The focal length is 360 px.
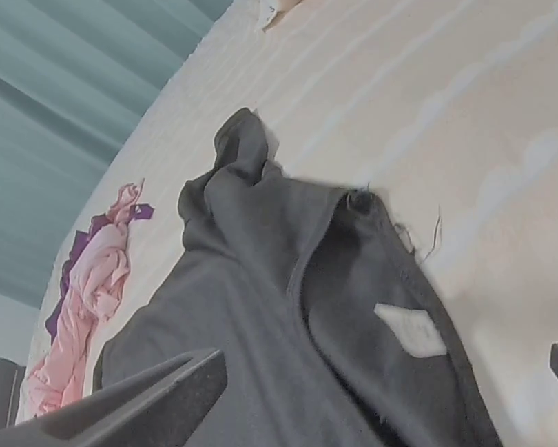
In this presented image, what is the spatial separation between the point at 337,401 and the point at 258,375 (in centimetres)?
7.3

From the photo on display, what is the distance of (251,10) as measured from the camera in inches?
28.00

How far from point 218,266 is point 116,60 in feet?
5.034

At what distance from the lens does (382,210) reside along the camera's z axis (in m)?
0.187

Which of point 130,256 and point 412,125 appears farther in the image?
point 130,256

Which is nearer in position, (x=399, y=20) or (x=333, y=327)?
(x=333, y=327)

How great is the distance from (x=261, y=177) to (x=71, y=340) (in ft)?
1.645

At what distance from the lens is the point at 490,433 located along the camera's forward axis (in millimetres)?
105

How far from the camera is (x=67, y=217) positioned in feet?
6.624

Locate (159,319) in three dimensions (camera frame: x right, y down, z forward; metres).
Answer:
(-0.128, 0.101, 0.382)

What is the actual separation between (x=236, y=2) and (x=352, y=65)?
2.739ft

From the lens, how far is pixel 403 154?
0.199 metres

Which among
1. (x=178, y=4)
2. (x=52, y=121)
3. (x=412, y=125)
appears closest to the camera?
(x=412, y=125)

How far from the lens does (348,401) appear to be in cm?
16.0

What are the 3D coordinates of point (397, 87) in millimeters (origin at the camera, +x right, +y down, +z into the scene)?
(81, -95, 230)

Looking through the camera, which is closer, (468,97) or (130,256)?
(468,97)

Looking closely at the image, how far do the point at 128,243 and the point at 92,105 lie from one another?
4.264 ft

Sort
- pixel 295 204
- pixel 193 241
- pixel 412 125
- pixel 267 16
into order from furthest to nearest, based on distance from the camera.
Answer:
pixel 267 16 → pixel 193 241 → pixel 295 204 → pixel 412 125

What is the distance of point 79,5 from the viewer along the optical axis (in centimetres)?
129.0

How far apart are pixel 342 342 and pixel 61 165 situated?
2039mm

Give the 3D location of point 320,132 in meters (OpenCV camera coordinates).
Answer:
(0.032, -0.072, 0.280)

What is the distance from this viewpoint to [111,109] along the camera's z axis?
64.59 inches

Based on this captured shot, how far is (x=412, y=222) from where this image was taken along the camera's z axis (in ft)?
0.575
